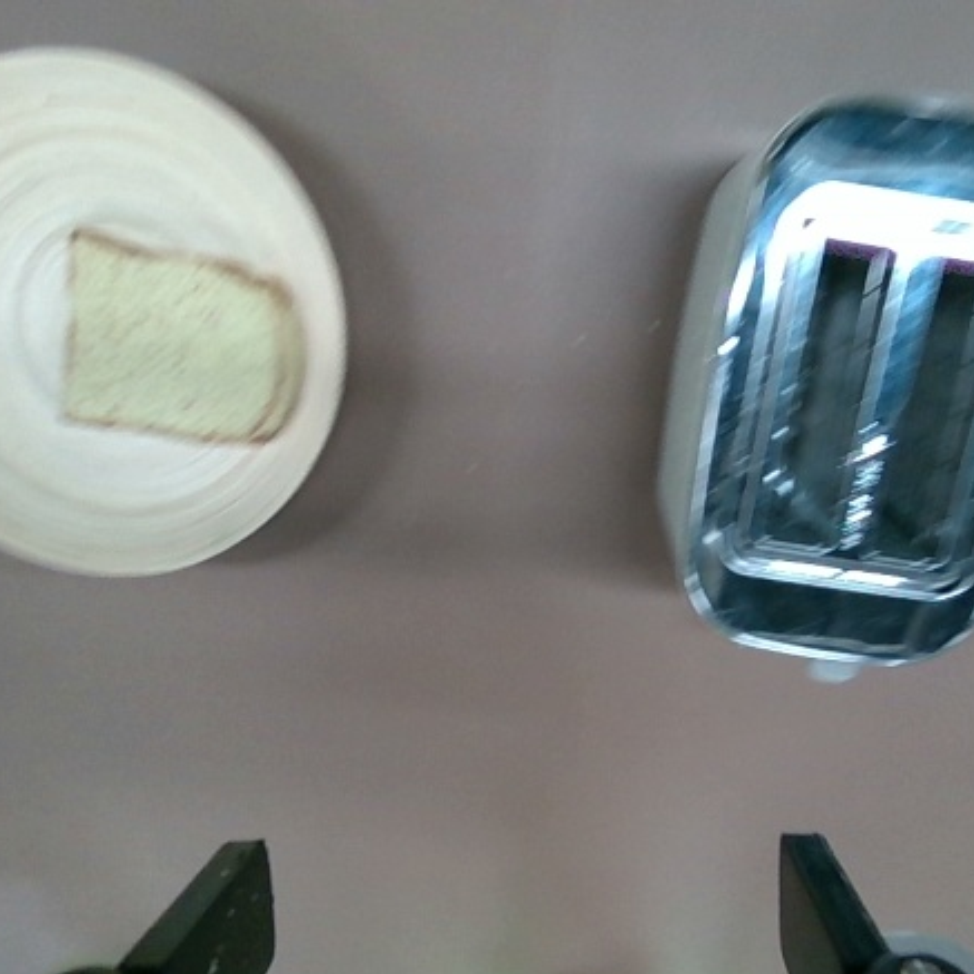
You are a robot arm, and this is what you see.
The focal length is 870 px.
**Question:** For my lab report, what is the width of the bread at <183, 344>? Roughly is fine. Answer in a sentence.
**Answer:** It's about 11 cm across.

